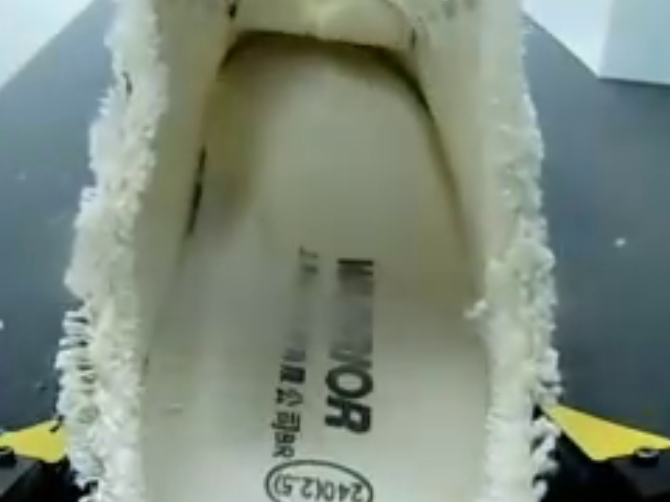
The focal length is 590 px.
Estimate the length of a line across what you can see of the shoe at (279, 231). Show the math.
Physical size ~ 7.4 cm
Edge pixels: (77, 231), (545, 231)
Apparent size = 545 - 77 = 468 px
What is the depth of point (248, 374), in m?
0.111
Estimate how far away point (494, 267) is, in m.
0.090
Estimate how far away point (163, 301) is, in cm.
11.8
